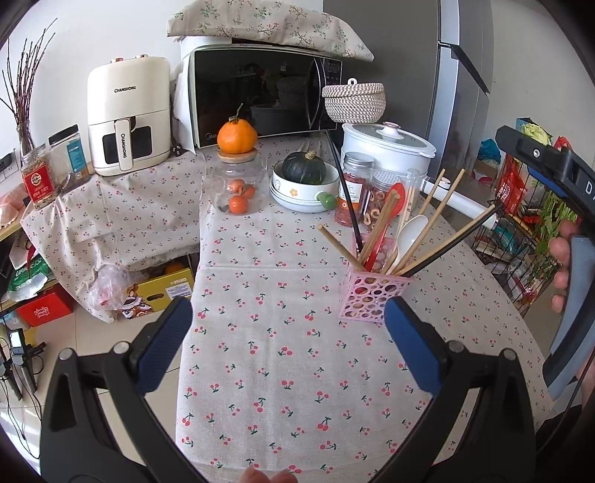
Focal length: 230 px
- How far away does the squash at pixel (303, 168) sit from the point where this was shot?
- Maybe 46.5 cm.
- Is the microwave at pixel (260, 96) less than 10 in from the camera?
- No.
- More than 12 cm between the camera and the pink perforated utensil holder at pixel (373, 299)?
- Yes.
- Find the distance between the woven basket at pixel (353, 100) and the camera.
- Depth: 45.5 cm.
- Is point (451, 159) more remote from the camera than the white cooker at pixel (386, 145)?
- Yes.
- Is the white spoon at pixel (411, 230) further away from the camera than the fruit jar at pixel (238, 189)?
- No.
